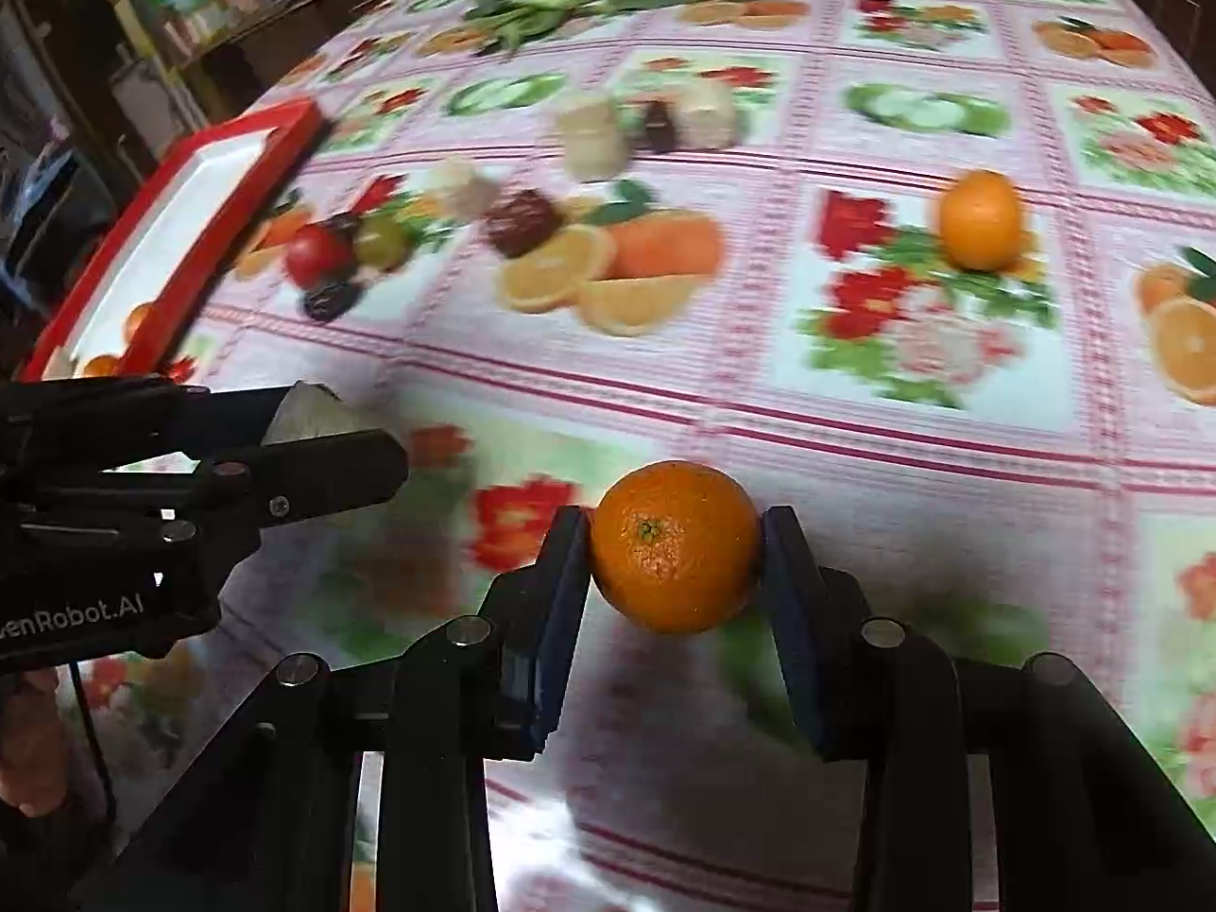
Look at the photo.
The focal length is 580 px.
1. How wide is the orange at pixel column 674, row 537 where the fingers would close on it? Give it in metres.
around 0.033 m
2. Compute the norm of the vector from the green fruit at pixel column 380, row 243 to the orange at pixel column 674, row 537. Give it in metres.
around 0.195 m
